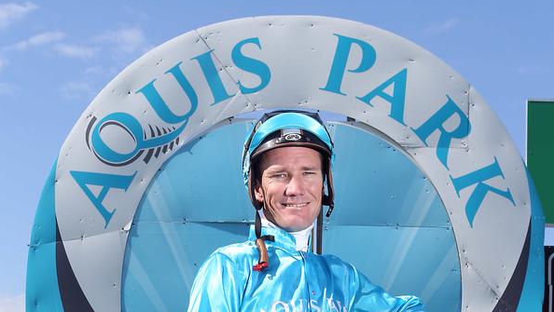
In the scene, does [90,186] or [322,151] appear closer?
[322,151]

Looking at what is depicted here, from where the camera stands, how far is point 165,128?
6215 millimetres

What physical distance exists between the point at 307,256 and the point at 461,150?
413cm

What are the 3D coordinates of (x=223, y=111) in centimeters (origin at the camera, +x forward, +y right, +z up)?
(622, -47, 39)

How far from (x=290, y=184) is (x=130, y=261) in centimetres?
386

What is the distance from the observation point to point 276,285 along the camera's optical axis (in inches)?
92.0

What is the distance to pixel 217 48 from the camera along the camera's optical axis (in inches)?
251

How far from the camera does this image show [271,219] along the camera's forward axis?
2553mm

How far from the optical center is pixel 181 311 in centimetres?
593

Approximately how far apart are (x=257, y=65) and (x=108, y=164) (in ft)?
5.13

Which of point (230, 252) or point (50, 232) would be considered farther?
point (50, 232)

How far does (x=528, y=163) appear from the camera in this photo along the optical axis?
7139mm

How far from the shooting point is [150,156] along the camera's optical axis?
6183 millimetres

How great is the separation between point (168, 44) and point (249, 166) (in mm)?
4123

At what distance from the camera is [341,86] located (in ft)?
20.7

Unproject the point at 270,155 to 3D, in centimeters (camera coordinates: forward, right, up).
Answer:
(250, -2, 0)

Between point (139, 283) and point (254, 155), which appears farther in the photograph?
point (139, 283)

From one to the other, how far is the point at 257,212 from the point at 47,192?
4104 millimetres

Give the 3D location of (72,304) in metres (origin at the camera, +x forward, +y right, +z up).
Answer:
(6.03, -1.73, -1.25)

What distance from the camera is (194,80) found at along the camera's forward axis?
632cm

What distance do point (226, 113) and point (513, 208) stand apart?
267 centimetres
